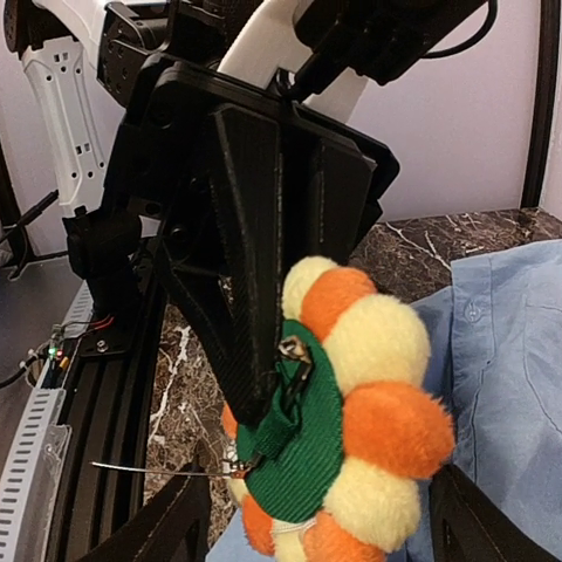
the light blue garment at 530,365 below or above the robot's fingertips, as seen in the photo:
above
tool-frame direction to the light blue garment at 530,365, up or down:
down
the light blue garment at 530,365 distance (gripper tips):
0.153m
